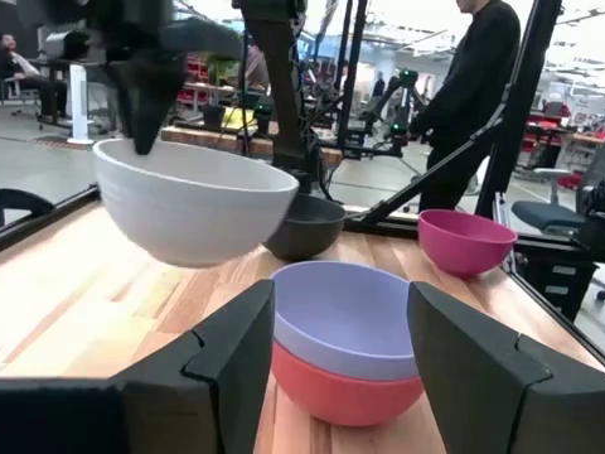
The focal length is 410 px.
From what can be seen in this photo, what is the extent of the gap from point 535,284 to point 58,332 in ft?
2.668

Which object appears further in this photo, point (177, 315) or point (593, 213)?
point (593, 213)

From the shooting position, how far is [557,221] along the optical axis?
2639 mm

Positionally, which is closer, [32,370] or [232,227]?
[232,227]

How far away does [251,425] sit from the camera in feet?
0.273

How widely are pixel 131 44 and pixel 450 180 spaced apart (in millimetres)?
621

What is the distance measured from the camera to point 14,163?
3.865 meters

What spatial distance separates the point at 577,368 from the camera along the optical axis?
0.060 m

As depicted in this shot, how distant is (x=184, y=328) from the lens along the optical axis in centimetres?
42.0

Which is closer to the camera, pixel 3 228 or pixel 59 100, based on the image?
pixel 3 228

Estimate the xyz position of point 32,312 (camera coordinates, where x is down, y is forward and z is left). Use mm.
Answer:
(85, 410, 270)

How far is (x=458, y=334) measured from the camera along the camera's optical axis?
7.5cm

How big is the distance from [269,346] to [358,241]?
0.647m

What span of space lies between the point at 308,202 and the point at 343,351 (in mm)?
460

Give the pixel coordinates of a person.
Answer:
[475,76]

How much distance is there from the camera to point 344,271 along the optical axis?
1.293 feet

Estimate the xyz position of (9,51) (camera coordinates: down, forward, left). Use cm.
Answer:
(-188.6, 442.0, 314.2)

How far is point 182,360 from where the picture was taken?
0.214 ft
